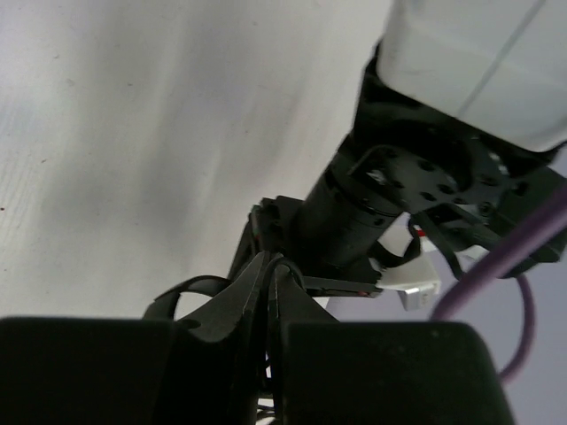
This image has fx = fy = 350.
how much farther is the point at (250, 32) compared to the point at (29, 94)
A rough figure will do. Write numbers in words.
Four inches
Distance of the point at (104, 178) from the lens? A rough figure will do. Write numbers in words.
Twelve inches
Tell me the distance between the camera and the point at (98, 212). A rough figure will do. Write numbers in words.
Thirteen inches
